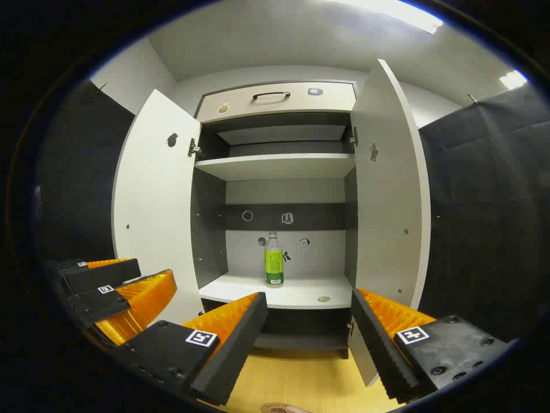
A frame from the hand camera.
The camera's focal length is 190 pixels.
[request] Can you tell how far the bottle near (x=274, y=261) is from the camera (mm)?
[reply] 580 mm.
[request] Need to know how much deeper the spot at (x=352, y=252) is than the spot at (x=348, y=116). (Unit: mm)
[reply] 81 mm.
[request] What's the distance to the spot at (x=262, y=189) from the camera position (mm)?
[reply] 733 mm.
